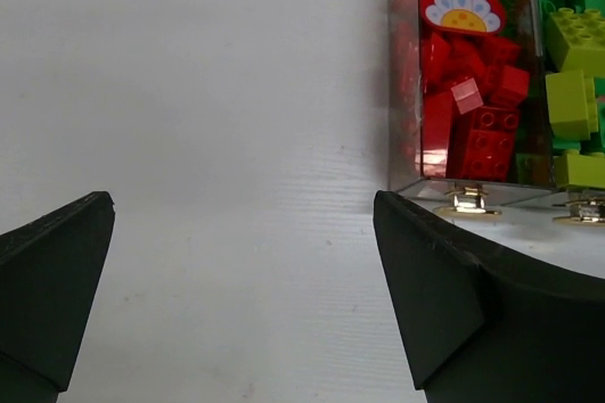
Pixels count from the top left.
If a grasp were aimed at the exact centre of this view, on which side of the gripper would the lime brick at pixel <594, 171> be, right or left?
Answer:
right
If someone viewed this photo upside down, would the small square olive-green brick at pixel <564, 85> look lower than the lime brick at pixel <594, 171> to them?
Answer:
yes
